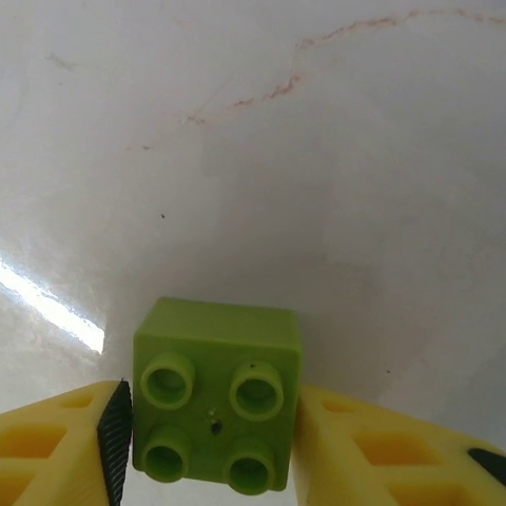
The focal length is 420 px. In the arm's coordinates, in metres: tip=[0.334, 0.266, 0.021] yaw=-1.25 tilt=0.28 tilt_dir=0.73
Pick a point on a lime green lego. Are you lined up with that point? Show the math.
Lime green lego: at (217, 366)
Spot straight below the gripper: (208, 401)
Gap right in the image ≈ 0.003 m
Gap up in the image ≈ 0.015 m
Image right, in the arm's axes = (cos(yaw), sin(yaw)) = (cos(-1.25), sin(-1.25)) = (0.315, -0.949)
Image up, in the arm's axes = (-sin(yaw), cos(yaw)) = (0.949, 0.315)
Move = gap right * image right + gap up * image up = 0.003 * (0.315, -0.949) + 0.015 * (0.949, 0.315) = (0.015, 0.002) m
New position = tip + move = (0.334, 0.266) + (0.015, 0.002) = (0.349, 0.268) m
Length of the move = sqrt(0.015^2 + 0.002^2) = 0.015 m
Lined up (within 0.02 m)? 0.015 < 0.02, so yes
